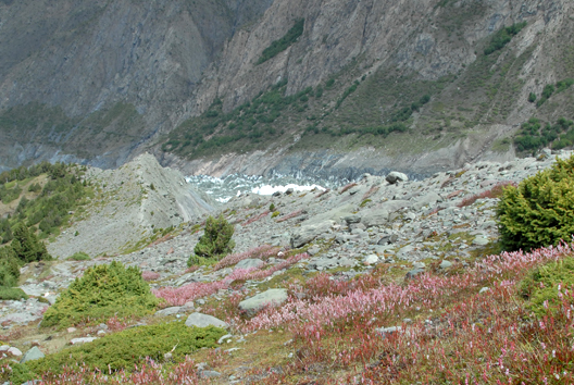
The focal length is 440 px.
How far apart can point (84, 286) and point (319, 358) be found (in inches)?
364

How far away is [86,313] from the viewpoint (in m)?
11.2

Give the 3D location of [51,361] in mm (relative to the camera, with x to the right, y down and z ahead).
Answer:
(-3690, 2668, 7013)

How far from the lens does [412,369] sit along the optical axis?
4.06 m

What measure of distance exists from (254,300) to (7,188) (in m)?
59.5

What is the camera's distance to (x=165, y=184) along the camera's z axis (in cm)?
5897

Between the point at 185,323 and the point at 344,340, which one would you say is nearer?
the point at 344,340

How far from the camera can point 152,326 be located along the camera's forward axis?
326 inches

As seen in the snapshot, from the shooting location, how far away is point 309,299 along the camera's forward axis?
893cm

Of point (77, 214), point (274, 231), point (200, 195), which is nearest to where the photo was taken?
point (274, 231)

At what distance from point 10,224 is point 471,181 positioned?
44.7 m

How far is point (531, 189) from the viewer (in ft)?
30.3

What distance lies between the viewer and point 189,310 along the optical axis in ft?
35.3

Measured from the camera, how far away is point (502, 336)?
408 centimetres

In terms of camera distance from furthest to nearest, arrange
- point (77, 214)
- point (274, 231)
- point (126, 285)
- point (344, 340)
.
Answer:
point (77, 214)
point (274, 231)
point (126, 285)
point (344, 340)

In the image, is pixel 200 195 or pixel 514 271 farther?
pixel 200 195

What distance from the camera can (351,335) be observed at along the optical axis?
234 inches

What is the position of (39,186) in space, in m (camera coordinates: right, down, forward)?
(-29.85, -0.59, 55.48)

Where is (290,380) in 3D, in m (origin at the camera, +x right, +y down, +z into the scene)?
(0.05, 2.19, 5.06)

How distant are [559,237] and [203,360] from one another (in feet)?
22.4

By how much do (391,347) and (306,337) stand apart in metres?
1.74

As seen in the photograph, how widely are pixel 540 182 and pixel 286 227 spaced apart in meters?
17.5

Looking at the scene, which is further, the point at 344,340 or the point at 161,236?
the point at 161,236
